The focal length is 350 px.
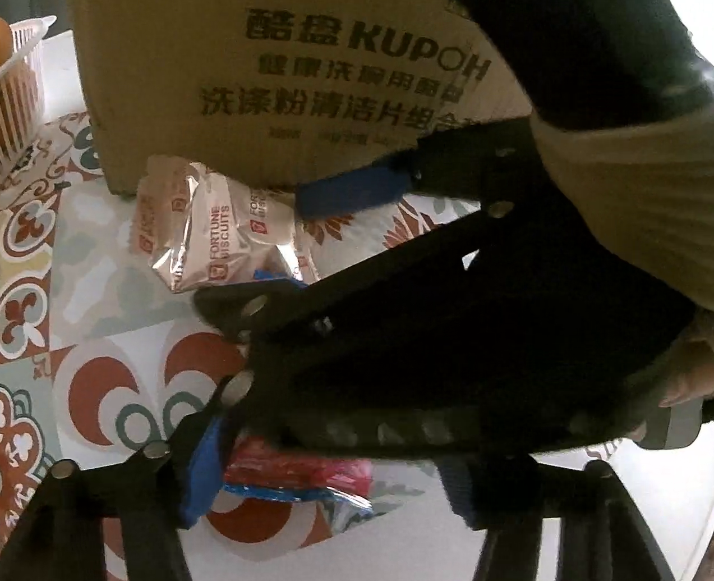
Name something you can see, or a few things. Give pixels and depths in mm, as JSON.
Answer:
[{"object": "cardboard box", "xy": [279, 55], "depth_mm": 103}, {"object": "pink packet", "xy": [302, 475], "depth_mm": 96}]

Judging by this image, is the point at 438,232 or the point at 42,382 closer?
the point at 438,232

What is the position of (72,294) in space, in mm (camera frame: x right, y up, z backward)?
(-124, -1, -113)

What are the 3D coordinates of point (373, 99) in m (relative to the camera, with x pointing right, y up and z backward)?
(0.008, 0.081, -0.131)

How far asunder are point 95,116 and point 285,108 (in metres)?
0.081

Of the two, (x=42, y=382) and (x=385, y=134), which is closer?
(x=42, y=382)

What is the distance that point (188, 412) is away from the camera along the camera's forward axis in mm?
109

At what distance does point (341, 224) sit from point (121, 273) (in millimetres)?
109

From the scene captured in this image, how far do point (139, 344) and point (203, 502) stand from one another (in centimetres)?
7.5

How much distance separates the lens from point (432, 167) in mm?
117

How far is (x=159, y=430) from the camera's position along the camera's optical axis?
102mm

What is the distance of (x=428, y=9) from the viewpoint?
0.311 feet

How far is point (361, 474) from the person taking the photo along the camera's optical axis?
0.107 metres

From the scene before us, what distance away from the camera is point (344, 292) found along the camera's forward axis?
7.3 centimetres

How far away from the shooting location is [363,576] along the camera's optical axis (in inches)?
3.77

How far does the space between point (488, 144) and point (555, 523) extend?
0.575ft

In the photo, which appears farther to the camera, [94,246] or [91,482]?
[94,246]

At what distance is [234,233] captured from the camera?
116mm
